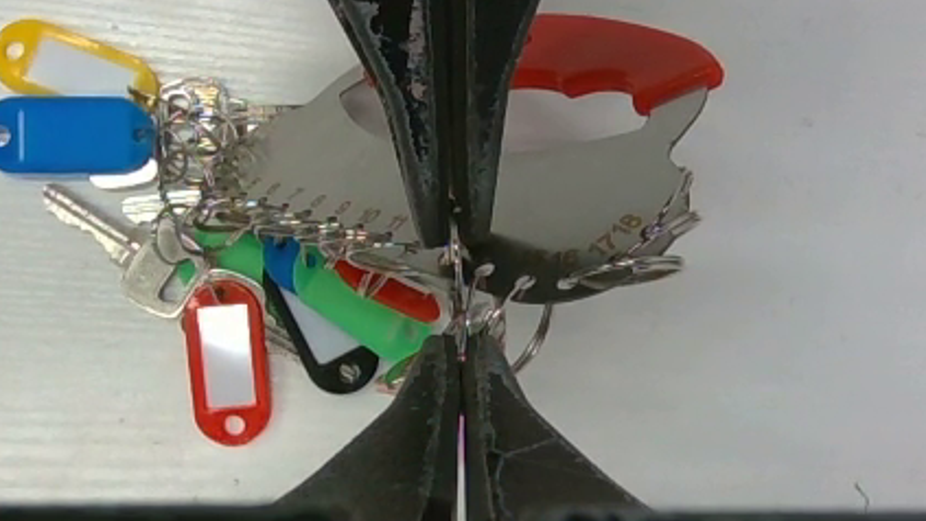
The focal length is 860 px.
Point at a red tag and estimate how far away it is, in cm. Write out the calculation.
Position in the image: (224, 318)
Endpoints: (220, 280), (233, 444)
Size in pixels = √((233 - 220)² + (444 - 280)²) = 165 px
Actual size ≈ 4.8 cm
Distance = focal length × actual size / size in pixels = 860 × 4.8 / 165 = 25.0 cm
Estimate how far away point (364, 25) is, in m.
0.118
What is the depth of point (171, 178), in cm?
24.9
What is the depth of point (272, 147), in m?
0.235
